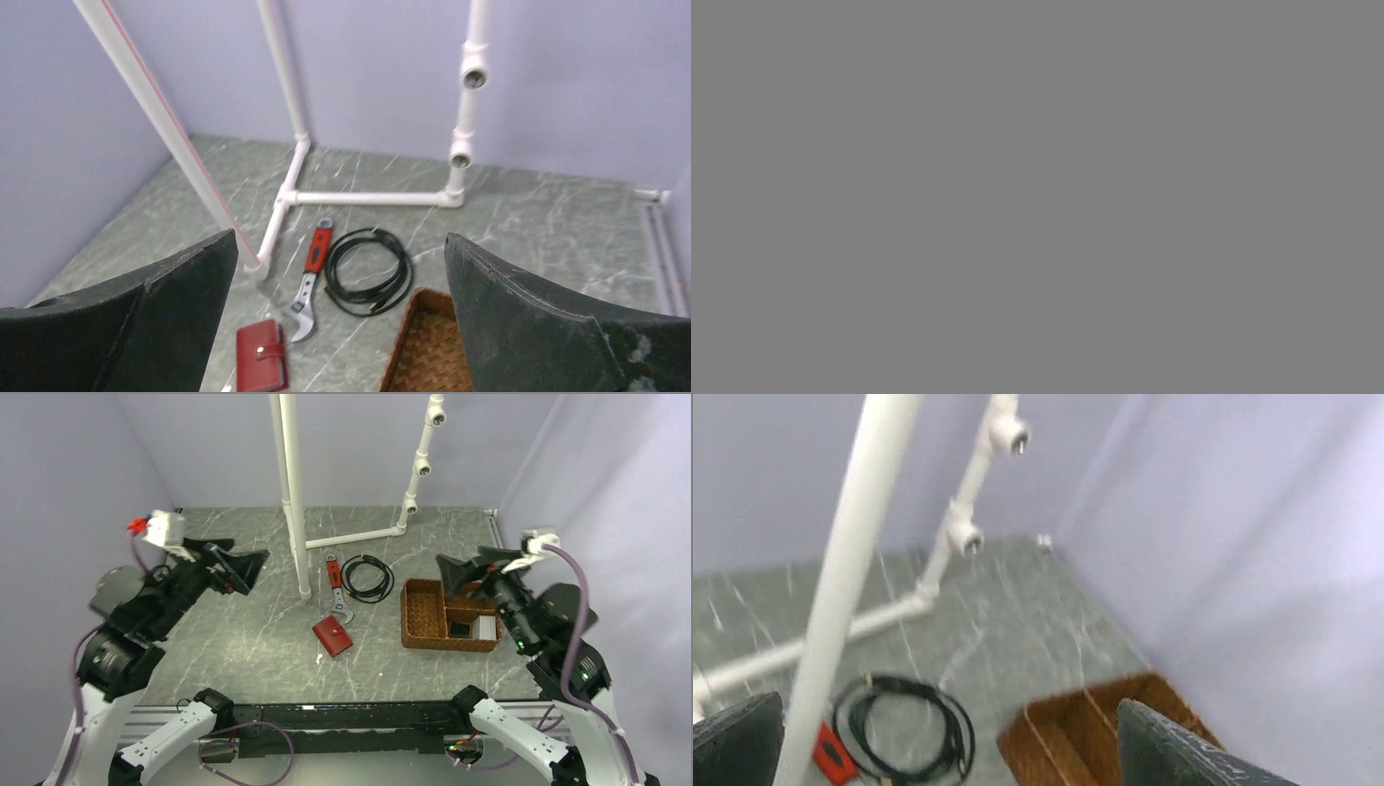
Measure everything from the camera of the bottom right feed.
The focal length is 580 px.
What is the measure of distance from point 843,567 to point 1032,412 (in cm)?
65.9

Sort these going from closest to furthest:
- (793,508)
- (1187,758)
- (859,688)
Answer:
(1187,758) < (859,688) < (793,508)

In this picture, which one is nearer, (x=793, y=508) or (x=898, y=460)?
(x=898, y=460)

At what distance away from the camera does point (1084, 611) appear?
1.018 m

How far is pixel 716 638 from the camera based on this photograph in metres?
0.667

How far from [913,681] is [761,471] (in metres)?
0.320

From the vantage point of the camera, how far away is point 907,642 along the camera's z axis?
79.3 centimetres

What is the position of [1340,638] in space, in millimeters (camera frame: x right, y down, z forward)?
(397, 66, 815)

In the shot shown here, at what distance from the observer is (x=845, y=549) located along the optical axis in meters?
0.300

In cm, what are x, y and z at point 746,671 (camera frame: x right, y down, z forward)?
(-33.7, 9.2, 63.1)

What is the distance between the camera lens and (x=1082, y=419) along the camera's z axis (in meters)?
0.988

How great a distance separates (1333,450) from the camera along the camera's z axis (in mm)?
797

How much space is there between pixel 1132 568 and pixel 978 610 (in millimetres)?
296

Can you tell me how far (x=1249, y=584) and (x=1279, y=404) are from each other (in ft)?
0.810

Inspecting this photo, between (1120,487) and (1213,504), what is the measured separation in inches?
6.98

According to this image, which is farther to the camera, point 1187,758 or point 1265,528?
point 1265,528

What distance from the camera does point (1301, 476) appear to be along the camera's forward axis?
0.828 m

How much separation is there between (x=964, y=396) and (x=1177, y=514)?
1.269 feet

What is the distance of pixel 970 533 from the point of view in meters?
0.747

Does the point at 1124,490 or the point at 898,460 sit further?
the point at 1124,490

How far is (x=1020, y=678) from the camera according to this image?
2.735ft

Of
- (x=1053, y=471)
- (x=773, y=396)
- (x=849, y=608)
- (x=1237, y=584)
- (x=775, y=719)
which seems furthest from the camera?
(x=1053, y=471)

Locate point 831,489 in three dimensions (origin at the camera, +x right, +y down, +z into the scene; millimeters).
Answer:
(-280, -136, 769)
